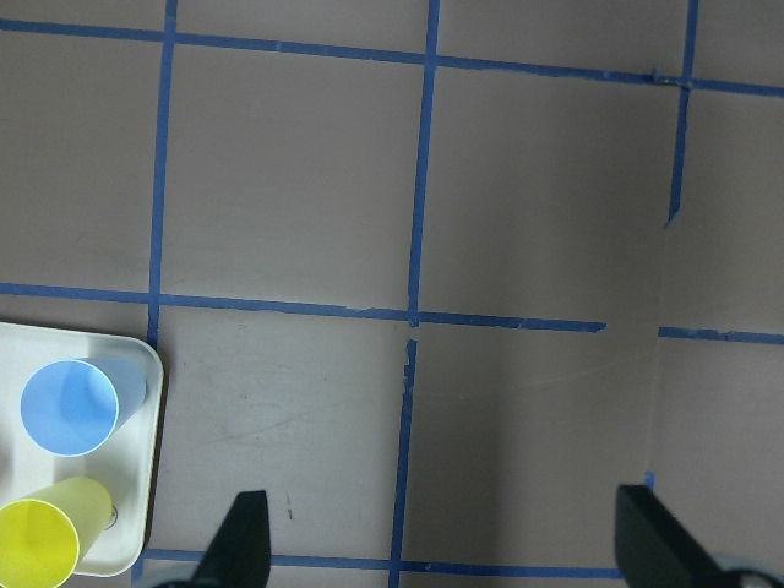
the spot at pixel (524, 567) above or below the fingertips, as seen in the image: Below
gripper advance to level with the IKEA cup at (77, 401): 30.7 cm
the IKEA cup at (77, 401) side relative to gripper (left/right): Left
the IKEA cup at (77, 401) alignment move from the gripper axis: Left by 27.8 cm; down by 6.3 cm
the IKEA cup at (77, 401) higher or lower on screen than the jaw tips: Higher
